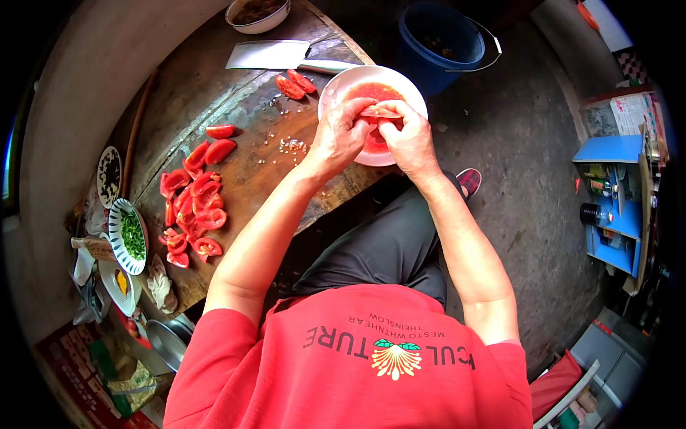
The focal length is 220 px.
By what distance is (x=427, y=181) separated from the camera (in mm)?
255

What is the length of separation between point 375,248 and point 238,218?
26.2 cm

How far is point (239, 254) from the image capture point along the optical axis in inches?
9.75

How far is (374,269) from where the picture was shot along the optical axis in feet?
1.169

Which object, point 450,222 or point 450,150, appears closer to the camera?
point 450,222

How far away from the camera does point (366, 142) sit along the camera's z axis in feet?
1.168

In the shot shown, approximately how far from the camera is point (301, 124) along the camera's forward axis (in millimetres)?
368

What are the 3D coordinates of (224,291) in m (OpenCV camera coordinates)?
(-0.144, 0.093, 0.236)

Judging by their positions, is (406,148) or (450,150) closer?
(406,148)

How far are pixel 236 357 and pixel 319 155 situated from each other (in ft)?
0.790

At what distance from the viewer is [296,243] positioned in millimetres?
1017

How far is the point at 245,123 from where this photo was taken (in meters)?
0.366

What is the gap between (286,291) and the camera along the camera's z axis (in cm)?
38.8

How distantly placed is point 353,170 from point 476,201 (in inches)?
34.26

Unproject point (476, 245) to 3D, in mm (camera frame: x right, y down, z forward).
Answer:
(171, 36, 239)

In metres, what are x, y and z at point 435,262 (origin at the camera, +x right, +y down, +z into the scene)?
(0.181, 0.087, 0.386)

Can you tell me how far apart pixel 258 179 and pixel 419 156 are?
27.8 cm

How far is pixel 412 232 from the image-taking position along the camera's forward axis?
1.121 feet

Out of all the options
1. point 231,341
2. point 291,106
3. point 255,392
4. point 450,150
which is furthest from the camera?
point 450,150

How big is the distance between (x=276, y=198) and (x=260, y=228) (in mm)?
41

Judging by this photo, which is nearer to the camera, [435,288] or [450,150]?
[435,288]

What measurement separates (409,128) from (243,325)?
30.6 cm

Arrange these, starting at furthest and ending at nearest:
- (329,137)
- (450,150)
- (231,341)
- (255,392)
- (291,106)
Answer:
(450,150) > (291,106) > (329,137) > (231,341) > (255,392)
